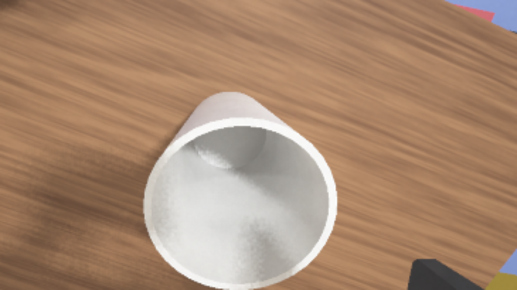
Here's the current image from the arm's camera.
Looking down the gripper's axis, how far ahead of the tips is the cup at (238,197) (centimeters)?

12.8 cm

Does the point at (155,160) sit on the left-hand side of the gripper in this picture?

yes

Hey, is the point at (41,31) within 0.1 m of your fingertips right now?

no

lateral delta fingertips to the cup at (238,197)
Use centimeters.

2.3 cm to the right

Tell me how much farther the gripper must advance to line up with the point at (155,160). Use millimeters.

169 mm

